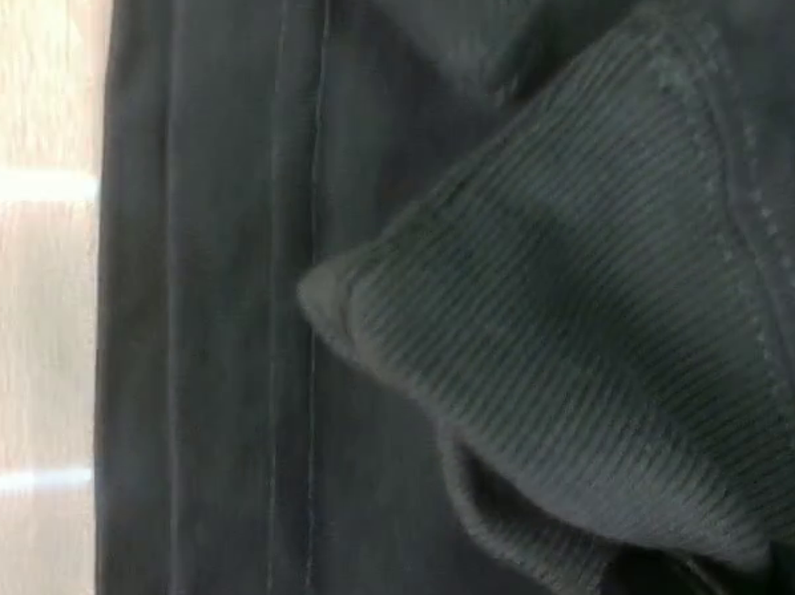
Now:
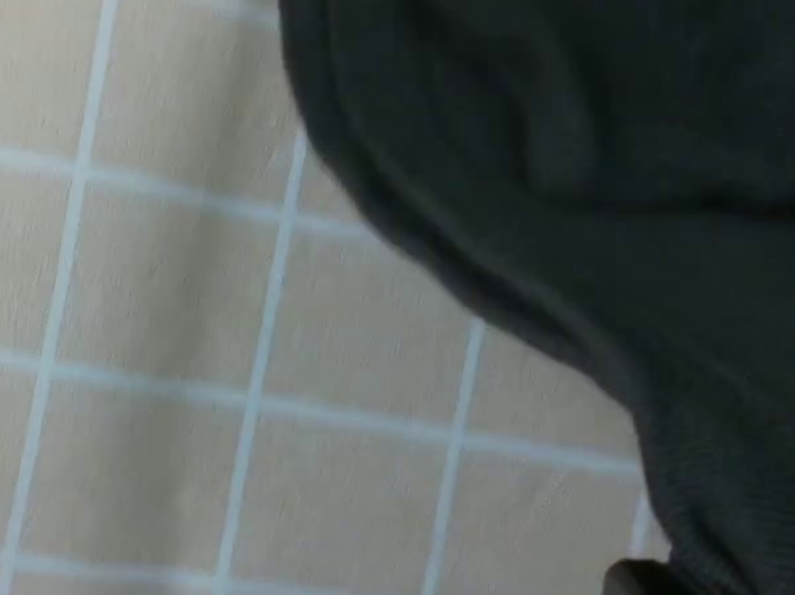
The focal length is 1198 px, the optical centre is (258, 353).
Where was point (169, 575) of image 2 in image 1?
out of view
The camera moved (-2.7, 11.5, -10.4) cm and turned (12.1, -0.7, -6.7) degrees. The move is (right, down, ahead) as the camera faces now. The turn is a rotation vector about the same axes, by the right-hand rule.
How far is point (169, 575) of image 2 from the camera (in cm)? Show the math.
Match in image 1: out of view, so can't triangulate
Estimated depth ≈ 26.4 cm
